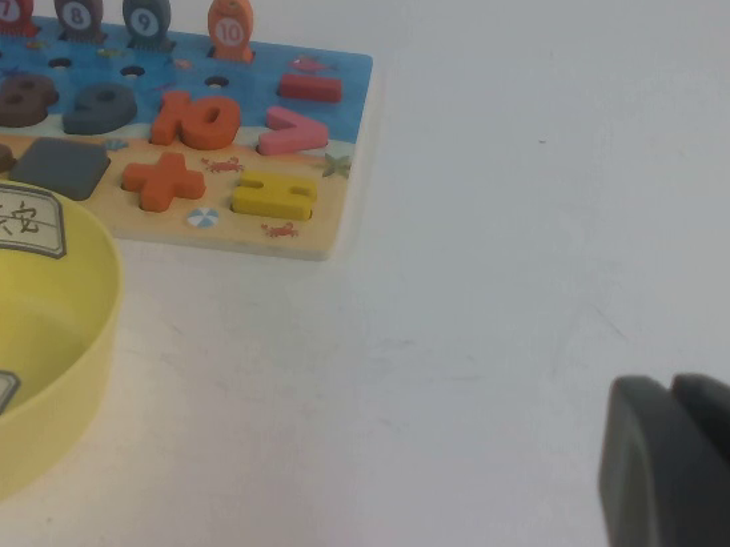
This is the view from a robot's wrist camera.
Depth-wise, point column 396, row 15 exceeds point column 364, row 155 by thirteen centimetres.
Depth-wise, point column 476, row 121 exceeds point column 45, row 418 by twenty centimetres.
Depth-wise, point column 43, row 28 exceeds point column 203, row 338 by seventeen centimetres.
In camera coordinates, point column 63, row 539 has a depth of twenty-five centimetres.
